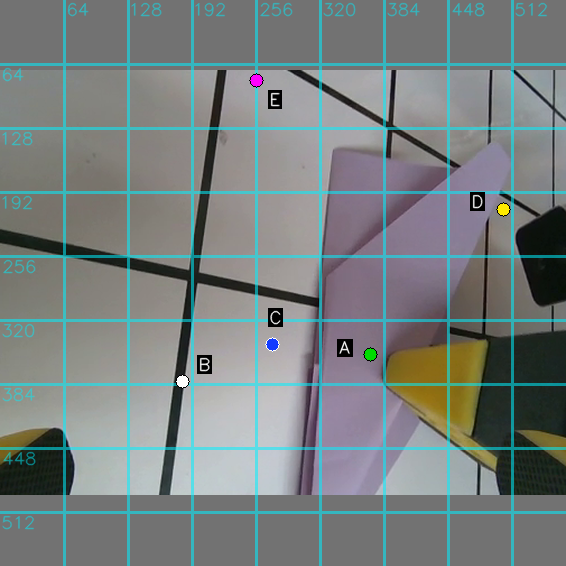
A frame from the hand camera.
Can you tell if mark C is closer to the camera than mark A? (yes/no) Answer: Yes.
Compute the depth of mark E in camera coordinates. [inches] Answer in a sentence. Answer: The camera is 7.2 inches from mark E.
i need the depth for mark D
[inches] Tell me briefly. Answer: Close to 12.0 inches.
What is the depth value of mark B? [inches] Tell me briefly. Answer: Around 6.1 inches.
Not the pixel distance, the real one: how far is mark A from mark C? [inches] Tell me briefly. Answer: Just about 2.1 inches.
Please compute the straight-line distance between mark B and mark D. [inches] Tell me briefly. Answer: Somewhere around 10.0 inches.
